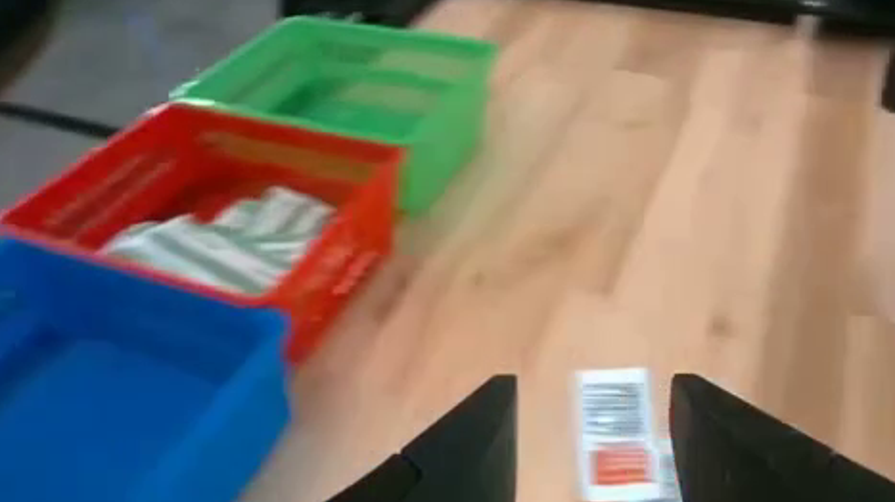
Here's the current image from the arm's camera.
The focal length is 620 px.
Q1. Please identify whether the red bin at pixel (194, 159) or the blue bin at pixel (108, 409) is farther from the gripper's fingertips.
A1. the red bin

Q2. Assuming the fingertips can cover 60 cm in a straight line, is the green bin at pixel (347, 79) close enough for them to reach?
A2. yes

